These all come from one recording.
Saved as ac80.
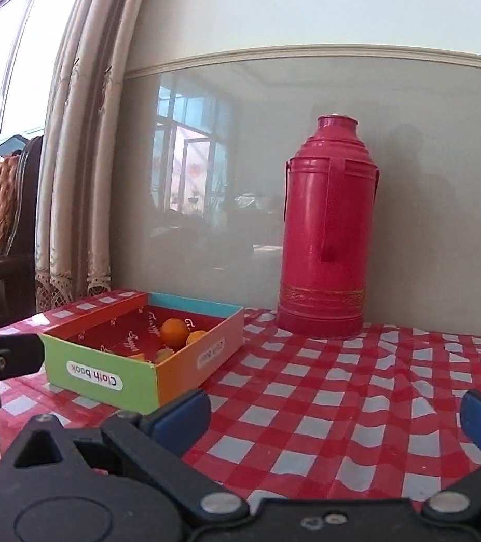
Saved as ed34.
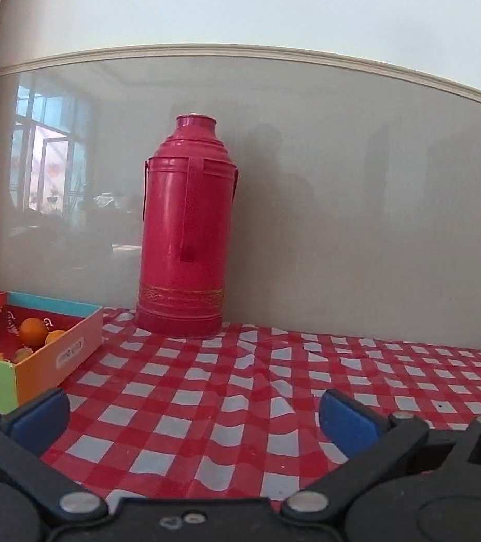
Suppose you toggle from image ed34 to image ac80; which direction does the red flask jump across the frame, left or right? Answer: right
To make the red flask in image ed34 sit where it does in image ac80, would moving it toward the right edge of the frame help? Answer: yes
